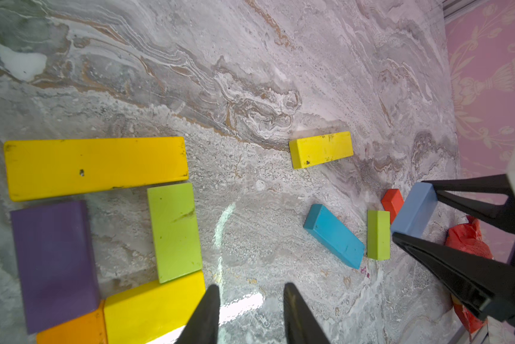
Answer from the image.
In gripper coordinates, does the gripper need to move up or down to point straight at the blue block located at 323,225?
down
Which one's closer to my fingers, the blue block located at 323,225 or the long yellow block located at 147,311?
long yellow block
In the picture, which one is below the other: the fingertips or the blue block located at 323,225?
the fingertips
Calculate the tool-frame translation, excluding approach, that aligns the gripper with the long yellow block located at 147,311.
0.067 m left, 0.041 m down
